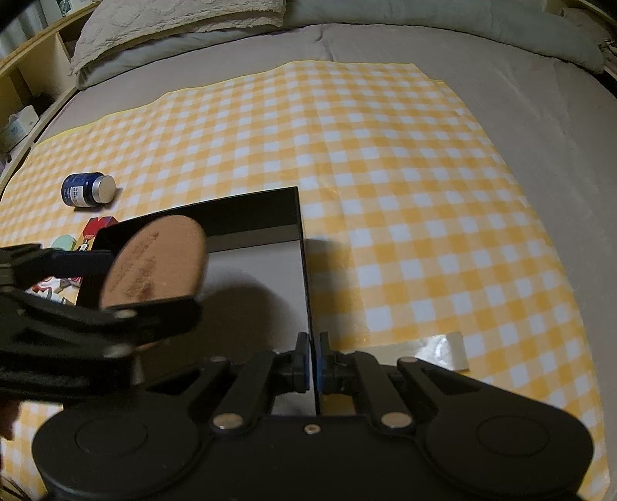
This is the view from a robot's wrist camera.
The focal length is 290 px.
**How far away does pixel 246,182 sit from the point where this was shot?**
about 311 mm

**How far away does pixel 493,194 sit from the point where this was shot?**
about 284 mm

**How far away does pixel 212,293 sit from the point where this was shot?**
about 245 mm

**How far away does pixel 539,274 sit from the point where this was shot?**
about 231 mm

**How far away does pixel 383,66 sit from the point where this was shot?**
about 446 mm

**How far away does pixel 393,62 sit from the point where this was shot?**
about 461 mm

